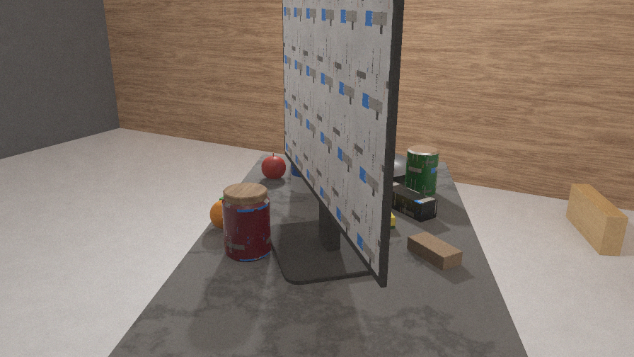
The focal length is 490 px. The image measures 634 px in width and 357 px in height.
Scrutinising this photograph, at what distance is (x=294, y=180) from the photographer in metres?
1.188

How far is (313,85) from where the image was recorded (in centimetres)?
84.7

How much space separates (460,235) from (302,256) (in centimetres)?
33.0

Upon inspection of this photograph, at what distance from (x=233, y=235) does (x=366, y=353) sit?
1.050 feet

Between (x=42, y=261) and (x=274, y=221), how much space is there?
6.195ft

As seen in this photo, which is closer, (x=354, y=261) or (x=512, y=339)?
(x=512, y=339)

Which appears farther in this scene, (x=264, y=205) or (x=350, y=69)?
(x=264, y=205)

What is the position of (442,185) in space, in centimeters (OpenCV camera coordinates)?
(31.6, 1.9, 124.2)

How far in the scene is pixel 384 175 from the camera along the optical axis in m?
0.571

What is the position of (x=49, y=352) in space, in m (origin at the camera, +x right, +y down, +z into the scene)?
(-0.971, 0.630, 1.787)

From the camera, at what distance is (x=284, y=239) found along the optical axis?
3.067 feet

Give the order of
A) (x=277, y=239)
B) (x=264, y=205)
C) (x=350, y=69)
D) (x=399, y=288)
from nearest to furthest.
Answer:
(x=350, y=69)
(x=399, y=288)
(x=264, y=205)
(x=277, y=239)

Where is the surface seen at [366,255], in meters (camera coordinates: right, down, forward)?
(0.065, 0.102, 0.654)

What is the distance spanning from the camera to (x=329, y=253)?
88.1 cm

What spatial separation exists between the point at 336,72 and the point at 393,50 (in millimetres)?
202

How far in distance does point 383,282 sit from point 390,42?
0.287 m

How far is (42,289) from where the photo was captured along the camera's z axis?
2.178m

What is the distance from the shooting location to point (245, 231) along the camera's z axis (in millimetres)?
844

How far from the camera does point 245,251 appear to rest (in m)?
0.856

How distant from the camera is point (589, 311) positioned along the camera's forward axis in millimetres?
2048

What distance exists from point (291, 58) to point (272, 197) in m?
0.336

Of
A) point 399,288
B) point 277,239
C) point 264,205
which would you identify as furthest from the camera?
point 277,239

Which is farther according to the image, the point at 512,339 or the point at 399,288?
the point at 399,288
